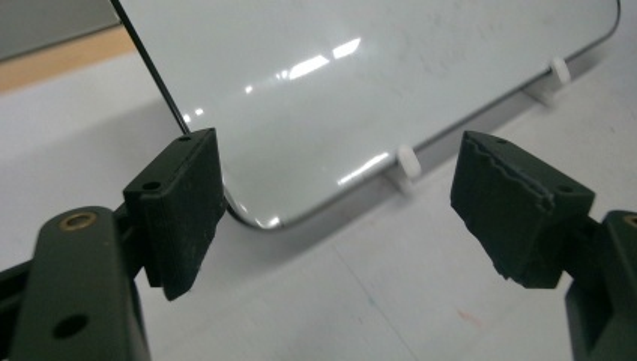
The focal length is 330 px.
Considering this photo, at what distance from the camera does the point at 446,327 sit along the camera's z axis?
187 millimetres

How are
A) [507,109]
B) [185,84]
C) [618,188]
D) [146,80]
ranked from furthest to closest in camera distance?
[146,80] > [507,109] > [618,188] > [185,84]

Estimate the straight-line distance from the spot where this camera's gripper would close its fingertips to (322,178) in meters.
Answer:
0.091

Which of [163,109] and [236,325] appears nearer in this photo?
[236,325]

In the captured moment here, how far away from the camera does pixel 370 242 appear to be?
0.217m

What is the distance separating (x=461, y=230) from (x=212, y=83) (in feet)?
0.603

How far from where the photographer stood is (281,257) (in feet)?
0.696

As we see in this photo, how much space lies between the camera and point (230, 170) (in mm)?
179

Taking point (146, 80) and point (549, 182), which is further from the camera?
point (146, 80)

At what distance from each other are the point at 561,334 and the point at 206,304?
0.206m

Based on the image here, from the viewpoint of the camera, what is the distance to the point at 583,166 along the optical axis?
252 mm

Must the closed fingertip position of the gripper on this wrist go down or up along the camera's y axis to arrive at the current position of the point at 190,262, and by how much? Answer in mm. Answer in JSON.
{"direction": "down", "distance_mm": 25}

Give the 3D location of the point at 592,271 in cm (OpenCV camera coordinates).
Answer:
(5.7, 1.9, 6.8)

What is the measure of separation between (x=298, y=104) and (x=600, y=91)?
29.7 centimetres

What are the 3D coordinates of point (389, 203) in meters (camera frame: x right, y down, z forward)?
(0.051, 0.016, 0.234)

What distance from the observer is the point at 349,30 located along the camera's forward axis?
0.670ft

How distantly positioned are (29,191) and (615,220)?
329 millimetres

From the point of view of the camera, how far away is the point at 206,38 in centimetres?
17.4

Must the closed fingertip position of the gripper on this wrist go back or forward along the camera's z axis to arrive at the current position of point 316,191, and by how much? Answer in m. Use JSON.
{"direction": "forward", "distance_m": 0.089}

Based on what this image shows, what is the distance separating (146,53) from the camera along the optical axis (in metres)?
0.164

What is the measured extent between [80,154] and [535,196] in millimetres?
309

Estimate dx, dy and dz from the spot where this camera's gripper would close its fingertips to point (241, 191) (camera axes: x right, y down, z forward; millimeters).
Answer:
(-48, 11, 74)

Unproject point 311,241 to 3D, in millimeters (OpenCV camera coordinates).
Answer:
(-5, 41, 219)

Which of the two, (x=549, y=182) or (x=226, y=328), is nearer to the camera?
(x=549, y=182)

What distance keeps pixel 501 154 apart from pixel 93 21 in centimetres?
44.7

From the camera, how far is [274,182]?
0.617ft

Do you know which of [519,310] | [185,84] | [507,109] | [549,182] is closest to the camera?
[549,182]
